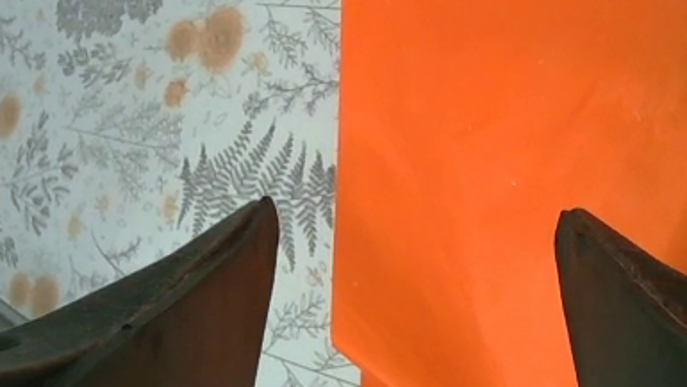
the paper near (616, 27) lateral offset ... 3 in to the right
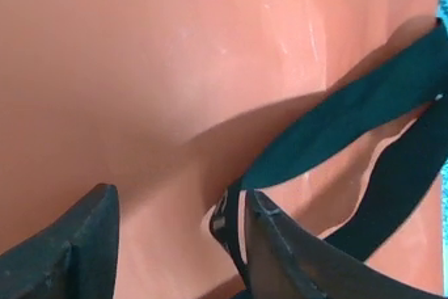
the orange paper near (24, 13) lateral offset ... 2 in to the left
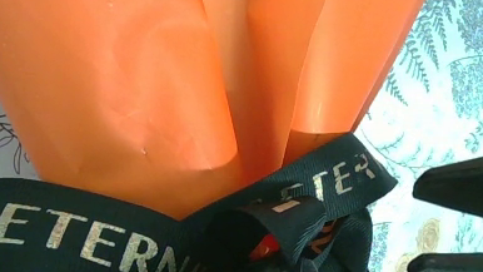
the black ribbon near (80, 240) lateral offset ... 2 in to the left
